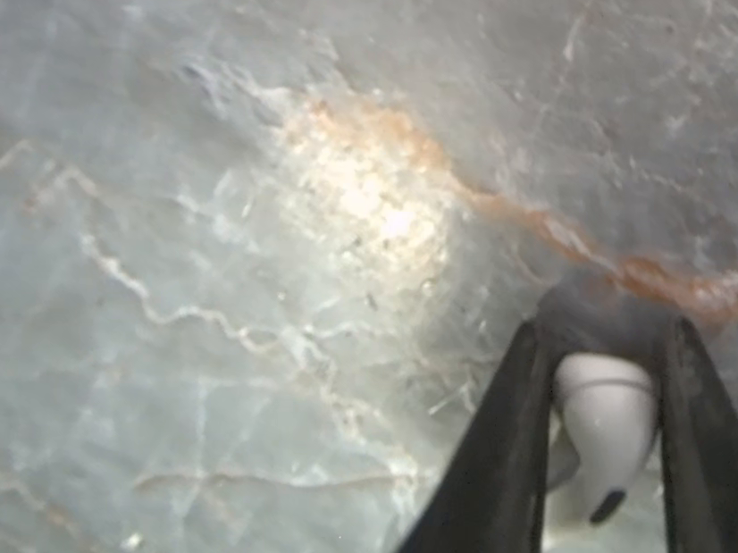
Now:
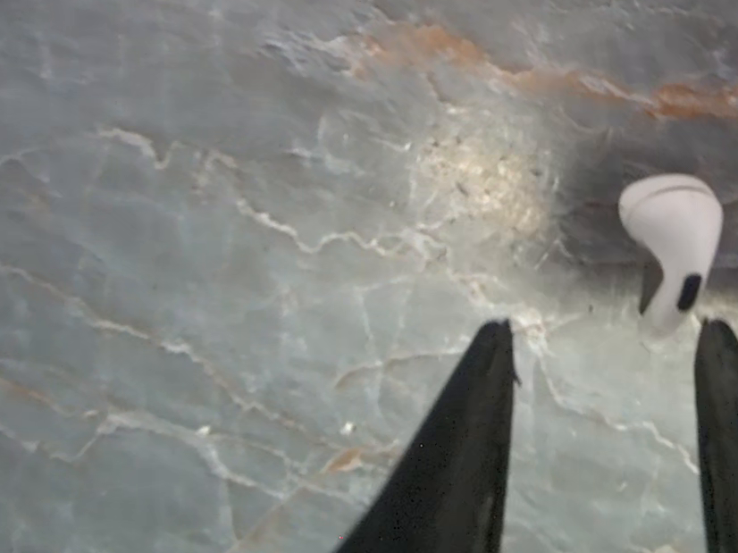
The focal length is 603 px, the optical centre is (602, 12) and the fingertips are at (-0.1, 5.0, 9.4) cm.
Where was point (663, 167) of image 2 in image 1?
[607, 345]
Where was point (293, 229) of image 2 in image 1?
[145, 288]
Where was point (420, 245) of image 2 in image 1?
[299, 350]
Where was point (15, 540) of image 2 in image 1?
out of view
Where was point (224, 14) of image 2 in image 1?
[145, 15]
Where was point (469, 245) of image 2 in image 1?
[358, 366]
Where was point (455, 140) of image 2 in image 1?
[381, 245]
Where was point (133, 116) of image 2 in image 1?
out of view
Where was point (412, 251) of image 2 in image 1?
[286, 355]
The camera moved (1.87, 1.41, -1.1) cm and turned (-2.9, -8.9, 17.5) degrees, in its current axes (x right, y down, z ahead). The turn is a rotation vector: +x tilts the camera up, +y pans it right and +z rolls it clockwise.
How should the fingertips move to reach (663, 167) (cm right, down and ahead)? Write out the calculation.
Match in image 1: (607, 345)
Lens distortion: small
Without the rotation = (607, 345) rotated by (2.9, 8.9, -17.5) degrees = (795, 284)
Shift in x = 795 - 663 = 132 px
Pixels from centre = 795 - 602 = 193 px
Depth = (focal length * move right - pixels from centre * move ahead) / shift = (603 * 1.87 - 193 * (-1.1)) / 132 = (1127.61 - (-212.3)) / 132 = 1339.91 / 132 = 10.2 cm
Right of the camera = (x - centre x) * depth / focal length = (663 - 602) * 10.2 / 603 = 1.0 cm
Down from the camera = (y - centre y) * depth / focal length = (167 - 12) * 10.2 / 603 = 2.6 cm
Offset = (right, down, depth) - fingertips = (1.0, 2.6, 10.2) - (-0.1, 5.0, 9.4) = (1.1, -2.4, 0.8) cm
Is that point where the fingertips would close? no
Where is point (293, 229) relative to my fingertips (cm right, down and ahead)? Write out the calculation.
Match in image 1: (145, 288)
Lens distortion: small
Without the rotation = (145, 288) rotated by (2.9, 8.9, -17.5) degrees = (370, 328)
Shift in y = 328 - 229 = 99 px
Pixels from centre = 328 - 12 = 316 px
Depth = (focal length * move down - pixels from centre * move ahead) / shift = (603 * 1.41 - 316 * (-1.1)) / 99 = (850.23 - (-347.6)) / 99 = 1197.83 / 99 = 12.1 cm
Right of the camera ~ -6.2 cm
Down from the camera ~ 4.1 cm
Offset = (right, down, depth) - fingertips = (-6.2, 4.1, 12.1) - (-0.1, 5.0, 9.4) = (-6.1, -0.9, 2.7) cm
Is that point where the fingertips would close? no
